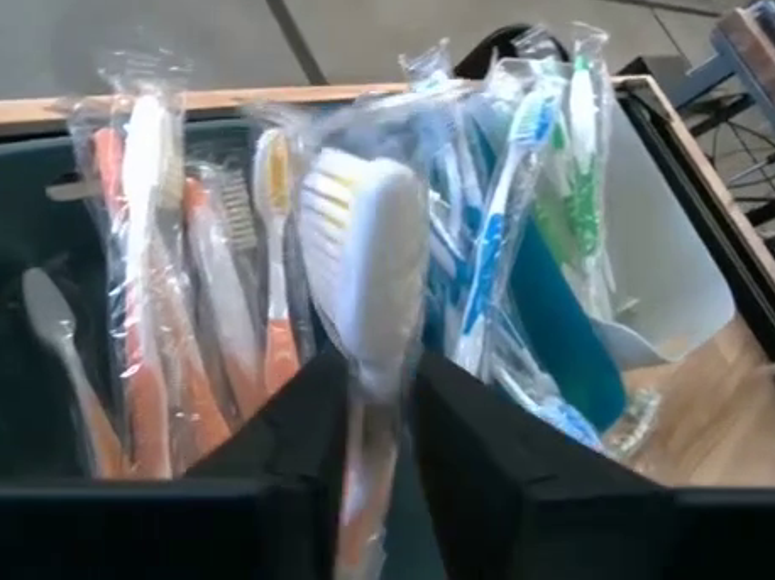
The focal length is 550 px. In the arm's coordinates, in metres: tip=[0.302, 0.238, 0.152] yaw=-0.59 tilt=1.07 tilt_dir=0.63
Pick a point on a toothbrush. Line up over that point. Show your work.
Toothbrush: pixel (271, 181)
Spot straight below the gripper: (162, 508)
Offset right in the image ~ -0.008 m, ignoring height (the point only appears right of the landing spot because of the viewpoint)
Offset up in the image ~ 0.085 m
Image right, in the arm's axes = (cos(yaw), sin(yaw)) = (cos(-0.59), sin(-0.59)) = (0.831, -0.556)
Image up, in the arm's axes = (-sin(yaw), cos(yaw)) = (0.556, 0.831)
Move = offset right * image right + offset up * image up = -0.008 * (0.831, -0.556) + 0.085 * (0.556, 0.831) = (0.041, 0.075) m
Target = tip + move = (0.302, 0.238) + (0.041, 0.075) = (0.343, 0.313) m
Distance to move = sqrt(0.041**2 + 0.075**2) = 0.085 m
Lined up already (within 0.02 m)? 0.085 >= 0.02, so no
